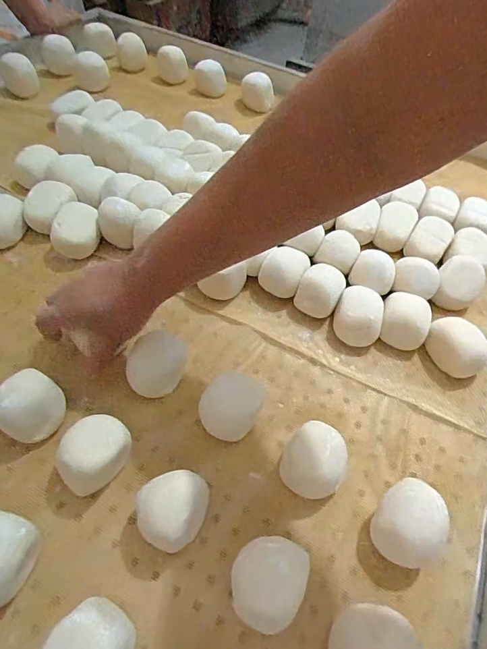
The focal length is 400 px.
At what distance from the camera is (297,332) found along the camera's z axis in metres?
0.472

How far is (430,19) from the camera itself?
19.9cm

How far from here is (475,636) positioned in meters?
0.306

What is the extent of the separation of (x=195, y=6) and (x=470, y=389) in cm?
192.2

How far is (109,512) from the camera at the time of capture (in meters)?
0.344

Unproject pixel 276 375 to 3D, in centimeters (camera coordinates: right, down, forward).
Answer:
(3.7, 5.6, 43.8)

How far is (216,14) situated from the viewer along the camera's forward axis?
1.768 meters

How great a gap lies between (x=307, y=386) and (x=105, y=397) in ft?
0.693

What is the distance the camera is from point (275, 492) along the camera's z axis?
36.5cm

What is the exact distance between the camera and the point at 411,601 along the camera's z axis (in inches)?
12.54

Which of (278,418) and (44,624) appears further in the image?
(278,418)

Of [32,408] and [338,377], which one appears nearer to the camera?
[32,408]

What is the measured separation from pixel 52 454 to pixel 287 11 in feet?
8.358

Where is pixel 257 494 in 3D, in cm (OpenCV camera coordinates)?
(1.3, 15.5, 36.2)

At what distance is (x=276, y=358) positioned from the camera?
0.451 metres

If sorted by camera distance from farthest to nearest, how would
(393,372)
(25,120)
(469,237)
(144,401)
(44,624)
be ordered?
(25,120) > (469,237) > (393,372) > (144,401) > (44,624)

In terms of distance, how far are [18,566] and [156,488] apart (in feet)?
0.343

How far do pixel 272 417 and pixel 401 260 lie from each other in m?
0.263

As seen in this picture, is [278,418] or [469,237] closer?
[278,418]

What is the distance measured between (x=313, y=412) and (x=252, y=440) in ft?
0.241

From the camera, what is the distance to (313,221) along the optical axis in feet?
0.926

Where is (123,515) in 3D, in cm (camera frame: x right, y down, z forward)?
(-10.4, 16.5, 34.2)

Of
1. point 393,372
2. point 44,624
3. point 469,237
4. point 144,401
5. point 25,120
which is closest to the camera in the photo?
point 44,624
